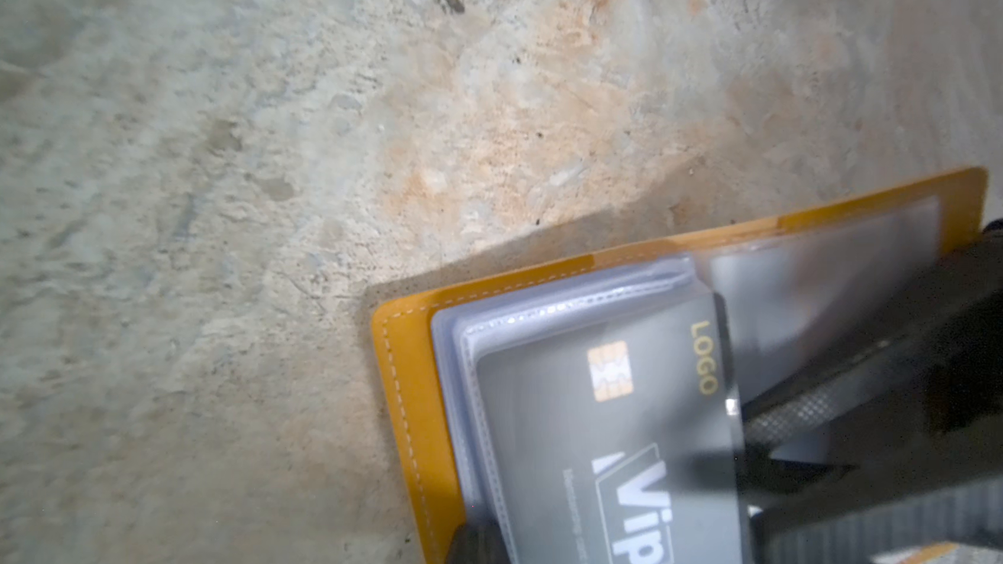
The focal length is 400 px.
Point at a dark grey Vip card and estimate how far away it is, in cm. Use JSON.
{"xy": [611, 436], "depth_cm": 8.5}
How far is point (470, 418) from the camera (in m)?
0.086
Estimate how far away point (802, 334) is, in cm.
9.8
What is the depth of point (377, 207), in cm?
9.2
